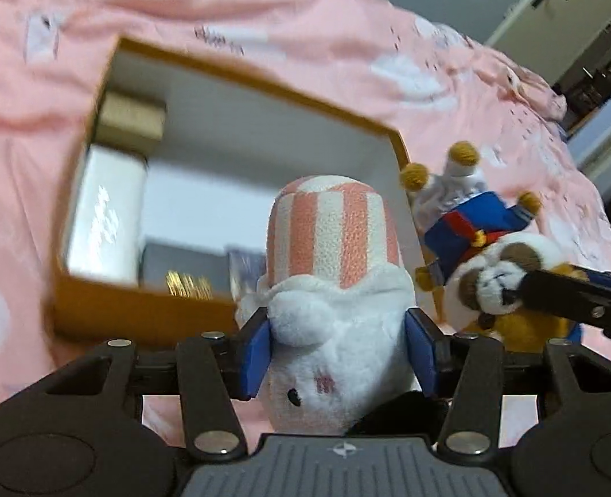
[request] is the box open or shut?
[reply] Open
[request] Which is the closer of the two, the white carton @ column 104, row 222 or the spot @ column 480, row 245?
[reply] The spot @ column 480, row 245.
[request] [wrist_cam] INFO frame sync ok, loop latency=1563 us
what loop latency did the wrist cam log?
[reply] The logged loop latency was 1563 us.
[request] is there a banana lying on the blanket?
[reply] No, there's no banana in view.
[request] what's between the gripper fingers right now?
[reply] A white plush toy with a pink-and-white striped part.
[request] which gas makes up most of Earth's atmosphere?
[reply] Nitrogen makes up most of Earth's atmosphere.
